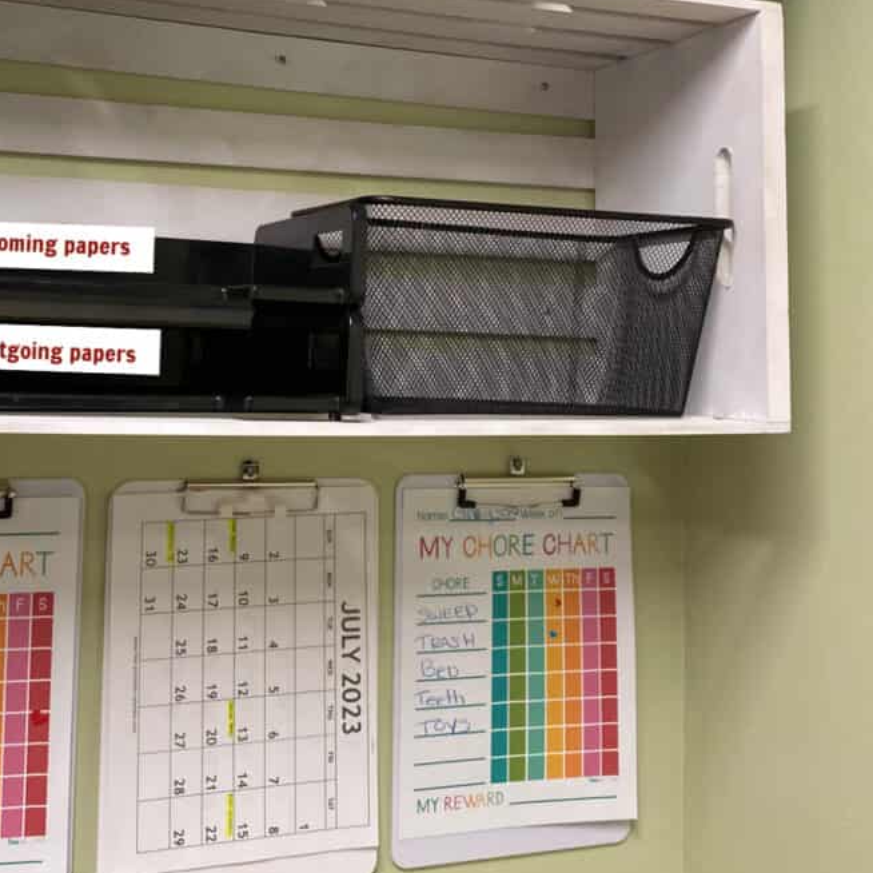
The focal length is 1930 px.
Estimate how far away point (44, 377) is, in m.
1.196
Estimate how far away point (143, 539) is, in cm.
138.6
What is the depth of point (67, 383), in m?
1.201
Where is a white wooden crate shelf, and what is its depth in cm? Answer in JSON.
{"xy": [262, 39], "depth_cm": 141.8}
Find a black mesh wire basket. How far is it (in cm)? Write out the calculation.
Pixel: (509, 303)
Edges: (255, 271), (702, 325)
Size in pixels = √((702 - 255)² + (325 - 271)²) = 450 px
Physical size ≈ 30.2 cm
Distance from the camera = focal length · physical size / size in pixels = 1930 · 30.2 / 450 = 129.5 cm
